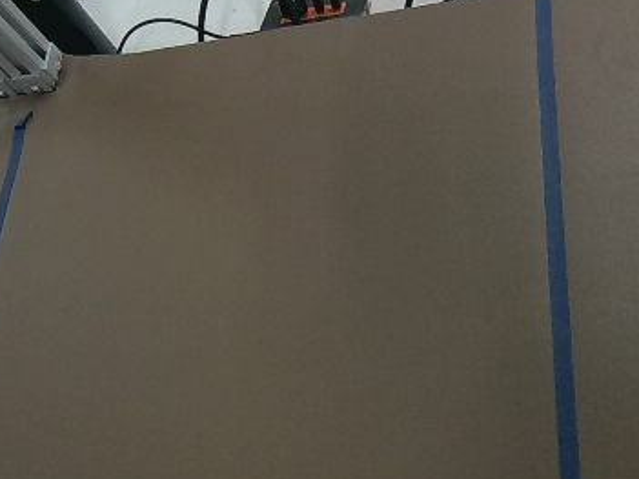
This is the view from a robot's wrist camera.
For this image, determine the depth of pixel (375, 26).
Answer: I'd say 59.3 centimeters.
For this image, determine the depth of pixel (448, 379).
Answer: I'd say 47.4 centimeters.
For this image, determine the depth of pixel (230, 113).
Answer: I'd say 60.1 centimeters.
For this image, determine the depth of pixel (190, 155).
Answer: I'd say 59.7 centimeters.
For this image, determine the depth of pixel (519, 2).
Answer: I'd say 56.4 centimeters.
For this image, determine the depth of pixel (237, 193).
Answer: I'd say 57.0 centimeters.
